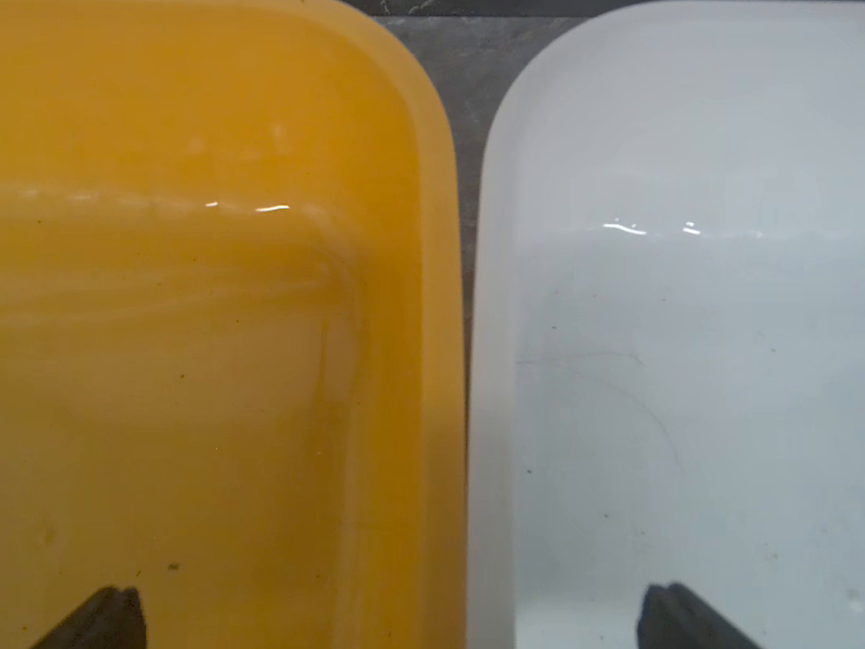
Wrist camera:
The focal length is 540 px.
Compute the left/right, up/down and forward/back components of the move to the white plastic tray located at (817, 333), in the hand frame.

Right by 13.5 cm, up by 0.4 cm, forward by 8.4 cm

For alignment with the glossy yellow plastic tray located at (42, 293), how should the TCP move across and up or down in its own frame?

Left by 11.5 cm, up by 1.0 cm

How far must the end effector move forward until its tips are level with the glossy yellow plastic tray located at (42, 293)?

9.9 cm

